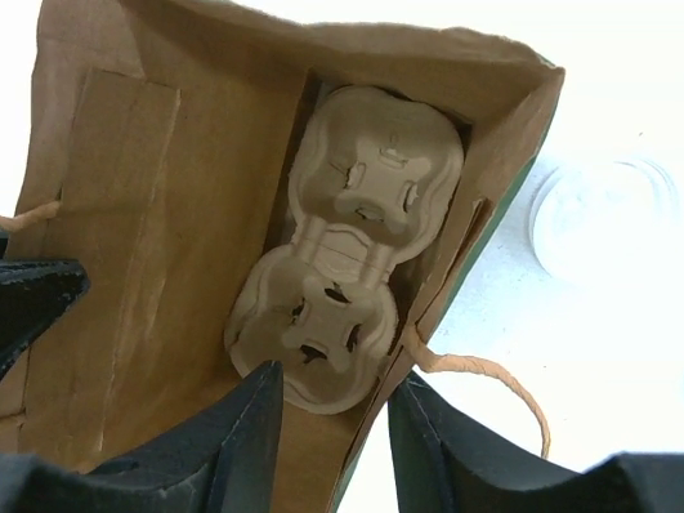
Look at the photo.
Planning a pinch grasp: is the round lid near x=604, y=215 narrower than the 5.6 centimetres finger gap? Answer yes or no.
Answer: No.
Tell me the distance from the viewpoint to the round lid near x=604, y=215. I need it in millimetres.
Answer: 341 millimetres.
